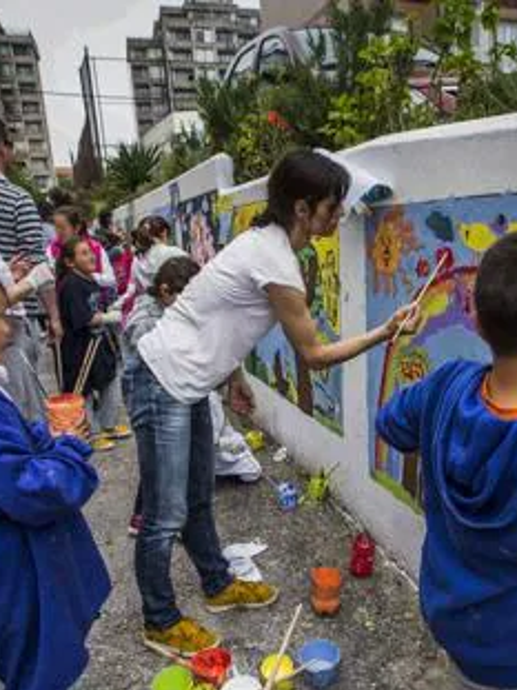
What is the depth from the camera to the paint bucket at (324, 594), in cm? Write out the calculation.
Edge pixels: (326, 566), (326, 616)
True size parallel to the image plane ≈ 22.6 cm
Apparent size = 616 - 566 = 50 px
Focal length ≈ 580 px
Distance from the camera = focal length · true size / apparent size = 580 · 22.6 / 50 = 262.2 cm
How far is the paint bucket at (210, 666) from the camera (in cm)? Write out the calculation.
Edge pixels: (188, 664), (232, 664)
True size parallel to the image plane ≈ 17.1 cm
Apparent size = 232 - 188 = 44 px
Distance from the camera = focal length · true size / apparent size = 580 · 17.1 / 44 = 225.4 cm
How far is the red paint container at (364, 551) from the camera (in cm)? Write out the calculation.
Edge pixels: (365, 531), (360, 578)
True size parallel to the image plane ≈ 23.4 cm
Apparent size = √((365 - 360)² + (578 - 531)²) = 47 px
Distance from the camera = focal length · true size / apparent size = 580 · 23.4 / 47 = 288.8 cm
